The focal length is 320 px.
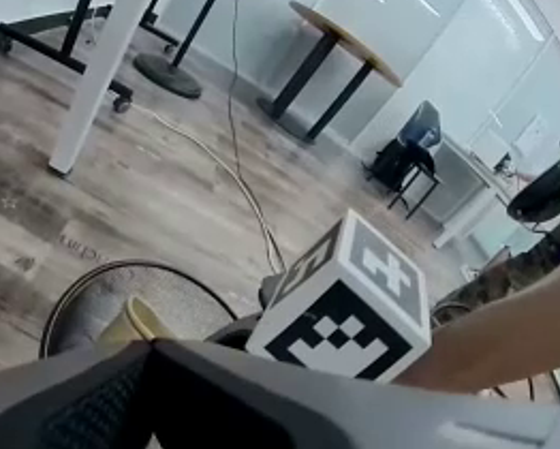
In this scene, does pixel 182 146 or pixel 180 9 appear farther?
pixel 180 9

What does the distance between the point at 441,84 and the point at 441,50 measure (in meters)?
0.339

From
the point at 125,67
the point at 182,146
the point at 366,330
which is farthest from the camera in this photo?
the point at 125,67

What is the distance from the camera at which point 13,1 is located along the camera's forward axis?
69.2cm

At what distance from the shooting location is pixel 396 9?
2652mm

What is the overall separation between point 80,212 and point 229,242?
445mm

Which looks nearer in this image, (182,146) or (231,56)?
(182,146)

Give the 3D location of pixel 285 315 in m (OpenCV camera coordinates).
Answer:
(0.004, 0.044, 0.161)

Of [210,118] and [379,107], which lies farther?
[379,107]

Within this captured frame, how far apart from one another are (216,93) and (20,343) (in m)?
1.844

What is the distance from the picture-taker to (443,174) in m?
3.788

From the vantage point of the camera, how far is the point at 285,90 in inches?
94.87

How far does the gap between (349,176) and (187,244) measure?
198.1cm

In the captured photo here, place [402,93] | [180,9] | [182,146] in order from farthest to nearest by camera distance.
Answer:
[402,93] → [180,9] → [182,146]

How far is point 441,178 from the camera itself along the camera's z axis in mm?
3813

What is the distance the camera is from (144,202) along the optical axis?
791 millimetres

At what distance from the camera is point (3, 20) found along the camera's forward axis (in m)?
0.697

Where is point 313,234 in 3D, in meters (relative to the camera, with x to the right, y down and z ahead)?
(0.136, 0.040, 1.387)

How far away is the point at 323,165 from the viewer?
2.277m

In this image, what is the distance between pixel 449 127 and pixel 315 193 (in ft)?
8.370

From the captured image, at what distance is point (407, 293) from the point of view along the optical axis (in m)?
0.178

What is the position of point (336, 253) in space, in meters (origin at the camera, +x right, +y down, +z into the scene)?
(0.026, 0.013, 0.158)

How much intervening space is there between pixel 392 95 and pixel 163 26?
7.433ft
